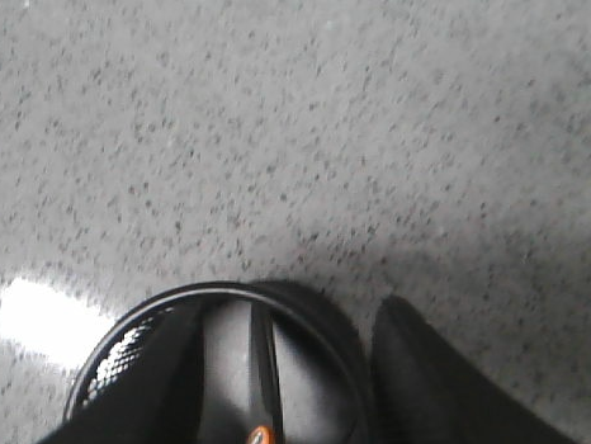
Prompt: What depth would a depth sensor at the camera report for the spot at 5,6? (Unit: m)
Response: 0.303 m.

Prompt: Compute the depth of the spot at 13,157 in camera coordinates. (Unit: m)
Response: 0.294 m.

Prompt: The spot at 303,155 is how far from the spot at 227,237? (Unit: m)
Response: 0.051 m.

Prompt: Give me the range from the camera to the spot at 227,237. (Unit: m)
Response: 0.280 m.

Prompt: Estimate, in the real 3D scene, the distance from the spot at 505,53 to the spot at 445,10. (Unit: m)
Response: 0.033 m.

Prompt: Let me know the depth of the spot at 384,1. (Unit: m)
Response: 0.284 m.

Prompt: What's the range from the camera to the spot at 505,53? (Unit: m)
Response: 0.275 m.

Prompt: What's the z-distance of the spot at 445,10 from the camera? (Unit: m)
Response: 0.280 m.

